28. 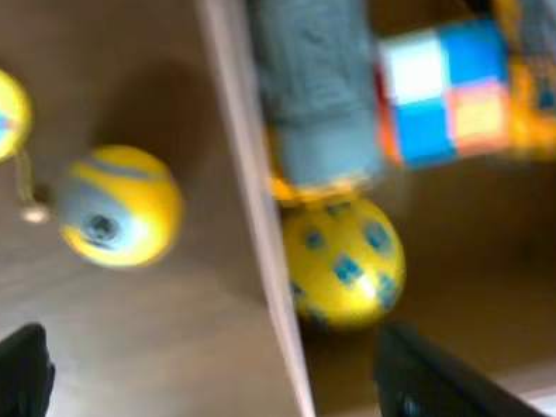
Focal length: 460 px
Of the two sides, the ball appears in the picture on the left.
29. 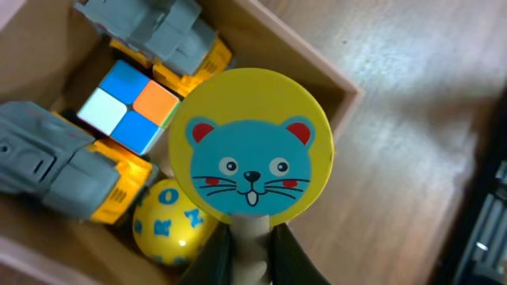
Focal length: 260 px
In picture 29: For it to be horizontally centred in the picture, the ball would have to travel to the right.
